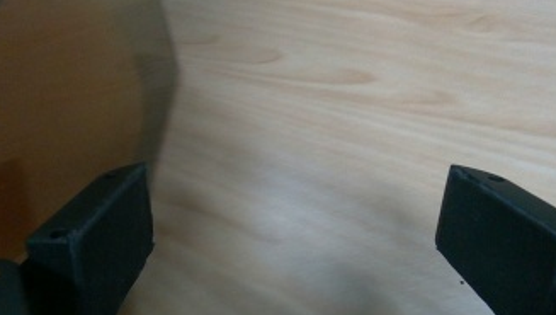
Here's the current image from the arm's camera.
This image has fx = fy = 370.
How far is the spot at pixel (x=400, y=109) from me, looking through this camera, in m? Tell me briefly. Maybe 0.170 metres.
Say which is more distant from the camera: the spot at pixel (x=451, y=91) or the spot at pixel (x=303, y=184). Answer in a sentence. The spot at pixel (x=451, y=91) lies farther out.
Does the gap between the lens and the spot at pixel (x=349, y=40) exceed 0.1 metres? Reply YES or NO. YES.
